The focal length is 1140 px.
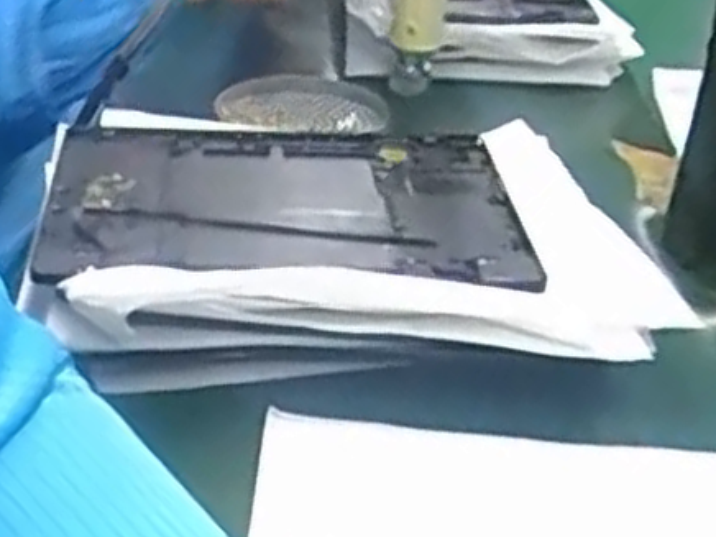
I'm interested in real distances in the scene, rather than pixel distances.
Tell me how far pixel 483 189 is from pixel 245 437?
8.00 inches

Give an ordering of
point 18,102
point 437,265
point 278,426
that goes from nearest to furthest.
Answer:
point 278,426 → point 437,265 → point 18,102

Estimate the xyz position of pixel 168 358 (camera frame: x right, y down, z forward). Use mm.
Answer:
(-83, 39, 496)

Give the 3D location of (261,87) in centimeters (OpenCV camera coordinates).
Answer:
(-6.7, -12.7, 79.3)

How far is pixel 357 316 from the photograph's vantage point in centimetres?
49.5

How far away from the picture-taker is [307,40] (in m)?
1.06

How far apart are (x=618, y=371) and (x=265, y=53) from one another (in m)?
0.67

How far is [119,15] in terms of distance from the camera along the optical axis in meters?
0.74

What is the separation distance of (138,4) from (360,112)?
0.538 ft

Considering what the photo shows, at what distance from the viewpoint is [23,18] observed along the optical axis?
27.94 inches

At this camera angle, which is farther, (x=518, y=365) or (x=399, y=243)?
(x=399, y=243)

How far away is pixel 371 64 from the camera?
85.3 cm

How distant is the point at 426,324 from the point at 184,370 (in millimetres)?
107

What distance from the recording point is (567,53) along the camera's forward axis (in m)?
0.84

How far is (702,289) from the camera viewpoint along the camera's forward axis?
1.947 ft

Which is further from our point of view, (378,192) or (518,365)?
(378,192)

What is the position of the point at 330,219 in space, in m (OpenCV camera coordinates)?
(-0.014, -0.025, 0.581)

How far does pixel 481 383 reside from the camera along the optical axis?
50.0cm

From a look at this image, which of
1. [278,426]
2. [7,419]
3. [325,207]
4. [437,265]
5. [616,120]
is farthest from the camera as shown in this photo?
[616,120]

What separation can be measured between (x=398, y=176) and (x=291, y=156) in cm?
6.0

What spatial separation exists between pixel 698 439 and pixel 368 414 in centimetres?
14.1

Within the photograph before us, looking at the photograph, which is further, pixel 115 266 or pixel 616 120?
pixel 616 120

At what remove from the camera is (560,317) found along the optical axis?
513 millimetres
